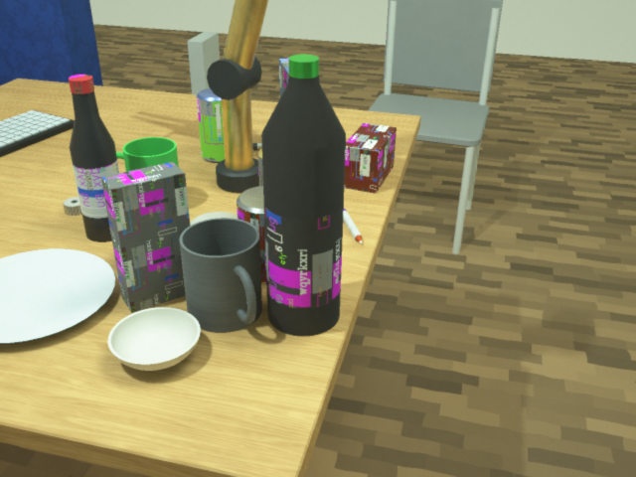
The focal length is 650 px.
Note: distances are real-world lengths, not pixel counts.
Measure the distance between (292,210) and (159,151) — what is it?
429mm

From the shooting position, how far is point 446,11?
242.6 cm

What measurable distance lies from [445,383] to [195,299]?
1.25 m

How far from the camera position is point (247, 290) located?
2.314 feet

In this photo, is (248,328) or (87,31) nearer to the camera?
(248,328)

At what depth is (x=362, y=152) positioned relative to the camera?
105.8 centimetres

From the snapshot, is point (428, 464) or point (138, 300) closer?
point (138, 300)

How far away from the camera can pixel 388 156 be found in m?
1.12

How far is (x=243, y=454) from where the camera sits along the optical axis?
1.989ft

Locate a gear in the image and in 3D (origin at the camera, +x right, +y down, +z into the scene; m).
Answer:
[72,206], at (-0.377, -0.050, 0.999)

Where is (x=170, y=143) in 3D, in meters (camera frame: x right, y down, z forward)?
(-0.228, -0.147, 1.008)

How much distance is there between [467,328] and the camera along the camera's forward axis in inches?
81.27

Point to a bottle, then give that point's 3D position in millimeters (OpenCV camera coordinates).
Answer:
(90, 157), at (-304, -108, 872)

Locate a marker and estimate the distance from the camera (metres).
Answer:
[352,227], 0.962 metres

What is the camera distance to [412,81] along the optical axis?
2.59m

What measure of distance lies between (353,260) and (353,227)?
0.251ft

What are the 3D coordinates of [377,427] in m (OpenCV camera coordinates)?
(0.154, 0.494, 1.698)

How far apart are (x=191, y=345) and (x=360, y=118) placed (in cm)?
82.7

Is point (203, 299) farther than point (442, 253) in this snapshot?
No

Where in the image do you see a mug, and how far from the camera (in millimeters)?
(222, 274), 721 millimeters

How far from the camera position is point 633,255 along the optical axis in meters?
2.46
